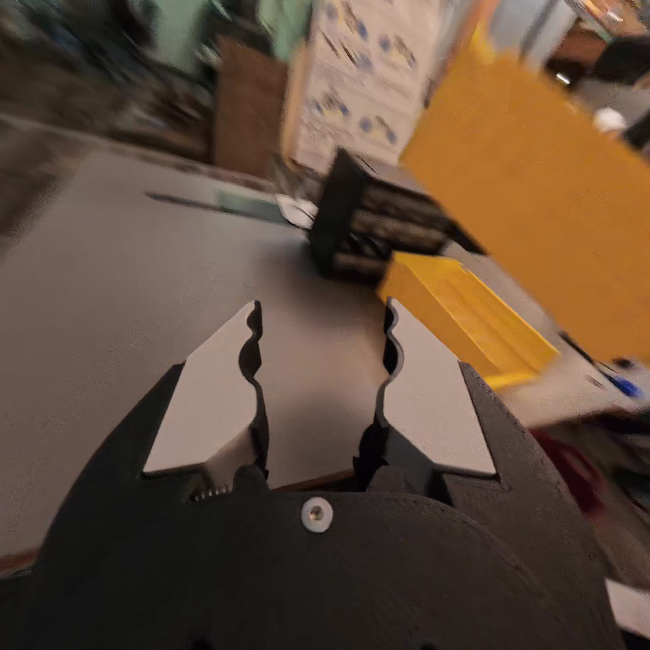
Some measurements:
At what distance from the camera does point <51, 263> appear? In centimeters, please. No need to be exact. Looks like 36 cm.
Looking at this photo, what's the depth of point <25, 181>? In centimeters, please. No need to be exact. Close to 157 cm.
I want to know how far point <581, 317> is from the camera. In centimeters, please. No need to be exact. That's 23 cm.
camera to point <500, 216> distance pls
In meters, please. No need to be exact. About 0.23 m.
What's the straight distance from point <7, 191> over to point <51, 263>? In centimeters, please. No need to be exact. Straight line: 184 cm.
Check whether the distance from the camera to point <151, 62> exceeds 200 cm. yep
